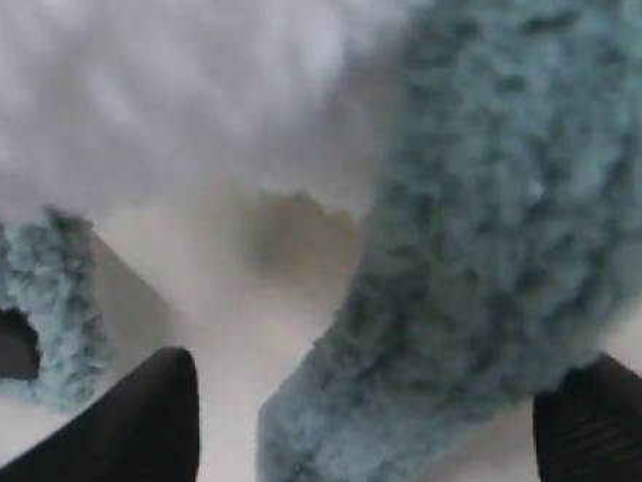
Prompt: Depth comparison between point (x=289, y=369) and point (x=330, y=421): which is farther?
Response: point (x=289, y=369)

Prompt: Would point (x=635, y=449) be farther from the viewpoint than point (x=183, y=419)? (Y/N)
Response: N

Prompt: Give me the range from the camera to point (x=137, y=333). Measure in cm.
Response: 19.8

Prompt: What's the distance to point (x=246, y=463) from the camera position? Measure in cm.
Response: 17.6

